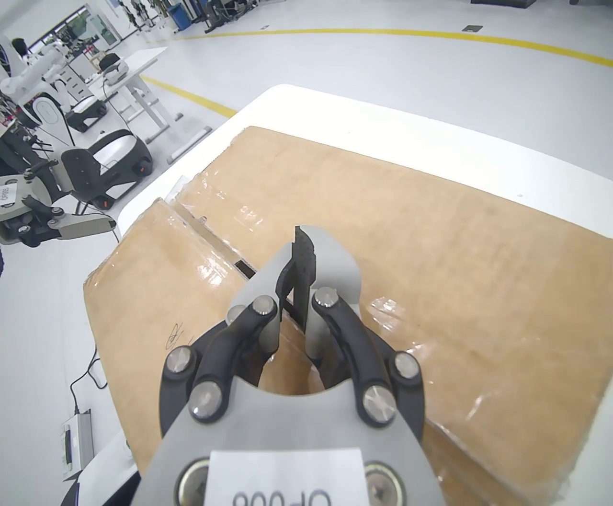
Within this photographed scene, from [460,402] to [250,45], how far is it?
3.857 metres

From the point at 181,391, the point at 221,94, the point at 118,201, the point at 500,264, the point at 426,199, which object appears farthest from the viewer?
the point at 221,94

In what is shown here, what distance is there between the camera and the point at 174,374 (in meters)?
0.065

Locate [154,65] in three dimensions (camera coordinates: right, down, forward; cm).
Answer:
(-253.4, -317.2, 379.9)

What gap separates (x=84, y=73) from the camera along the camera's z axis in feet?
10.306

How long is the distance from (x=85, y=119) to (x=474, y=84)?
464.3cm

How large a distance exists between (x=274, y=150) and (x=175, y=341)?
6.74 inches

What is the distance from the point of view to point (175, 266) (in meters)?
0.174

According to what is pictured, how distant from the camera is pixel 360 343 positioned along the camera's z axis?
7.0cm

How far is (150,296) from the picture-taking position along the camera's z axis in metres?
0.169

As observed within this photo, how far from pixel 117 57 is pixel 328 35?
7.696 feet

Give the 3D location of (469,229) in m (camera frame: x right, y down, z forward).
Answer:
(0.089, -0.008, 0.115)

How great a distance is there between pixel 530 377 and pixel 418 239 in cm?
7.2

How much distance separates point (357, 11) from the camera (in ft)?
7.677

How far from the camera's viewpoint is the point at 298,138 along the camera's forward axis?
0.682 ft

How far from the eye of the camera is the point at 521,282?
3.75 inches

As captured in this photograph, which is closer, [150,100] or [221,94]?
[150,100]

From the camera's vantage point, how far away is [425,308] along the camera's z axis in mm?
104

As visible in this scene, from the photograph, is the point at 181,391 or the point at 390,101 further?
the point at 390,101

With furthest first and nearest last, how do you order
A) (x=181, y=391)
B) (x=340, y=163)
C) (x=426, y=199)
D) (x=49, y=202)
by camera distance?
(x=49, y=202), (x=340, y=163), (x=426, y=199), (x=181, y=391)

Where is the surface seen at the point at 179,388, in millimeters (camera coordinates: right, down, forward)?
(-33, 40, 62)

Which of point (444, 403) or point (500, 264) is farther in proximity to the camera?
point (500, 264)

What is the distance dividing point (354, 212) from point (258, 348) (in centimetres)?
9.9
